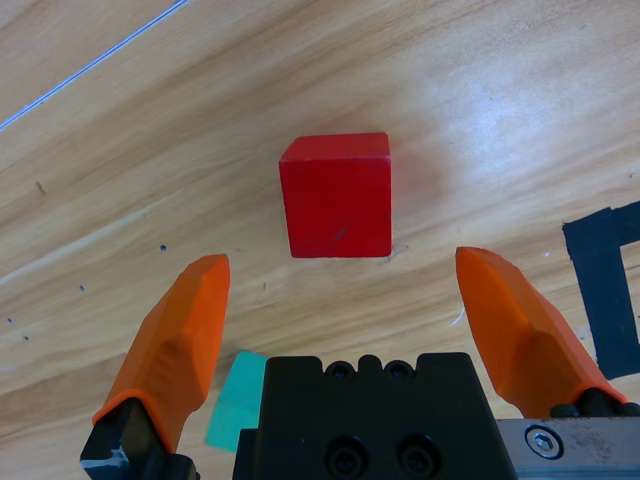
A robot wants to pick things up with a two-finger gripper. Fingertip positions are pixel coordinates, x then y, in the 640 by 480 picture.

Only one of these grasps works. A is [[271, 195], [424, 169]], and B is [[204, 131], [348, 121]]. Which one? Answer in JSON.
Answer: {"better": "A", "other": "finger_hits_object"}

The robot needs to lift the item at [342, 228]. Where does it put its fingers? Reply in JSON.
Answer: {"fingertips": [[273, 187], [417, 180]]}

